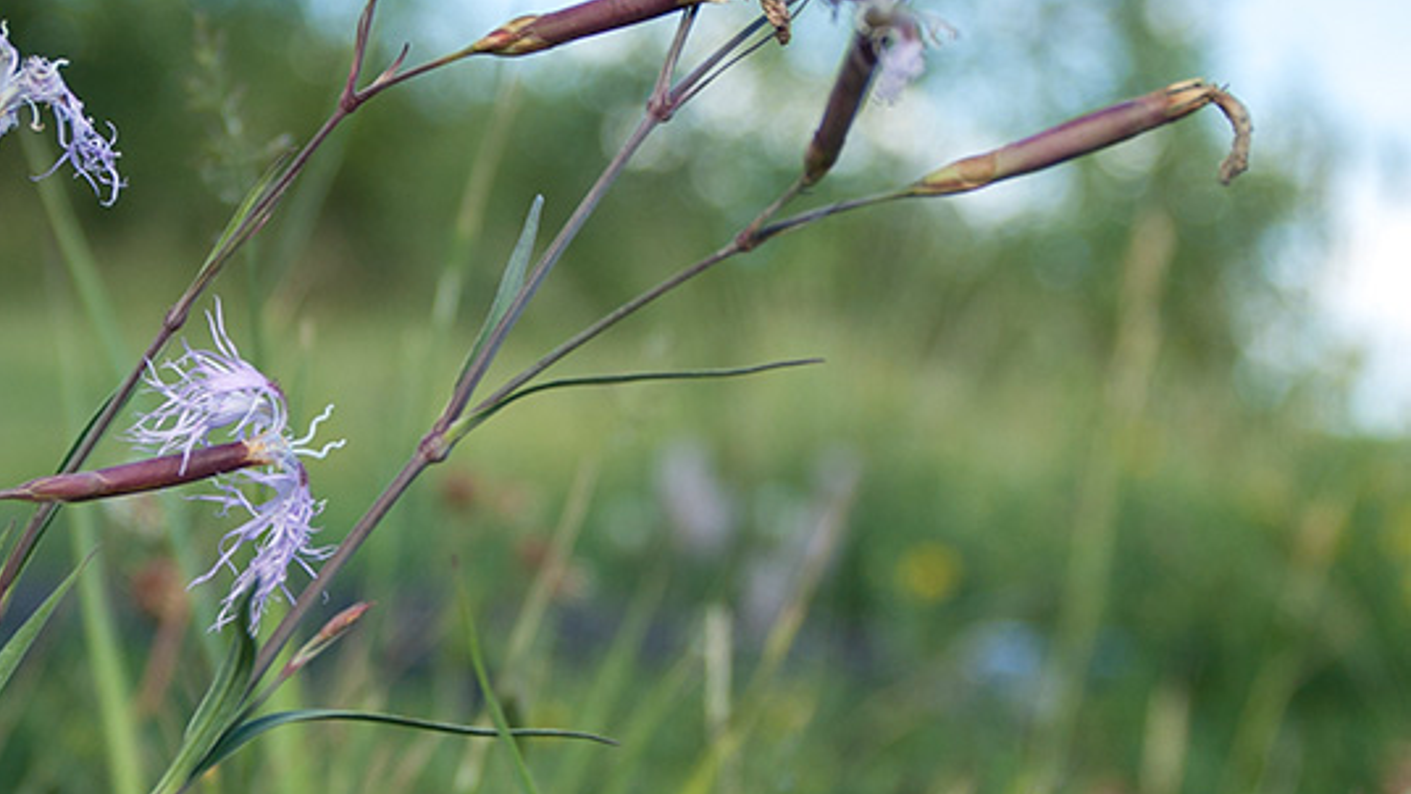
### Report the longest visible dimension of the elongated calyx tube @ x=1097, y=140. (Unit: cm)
3.1 cm.

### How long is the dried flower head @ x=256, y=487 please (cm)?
2.7 cm.

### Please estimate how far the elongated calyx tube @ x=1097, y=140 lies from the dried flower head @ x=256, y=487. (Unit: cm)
8.5 cm.

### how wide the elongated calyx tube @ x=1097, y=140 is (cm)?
0.4 cm.

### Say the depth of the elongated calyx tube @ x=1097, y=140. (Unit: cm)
24.9 cm.

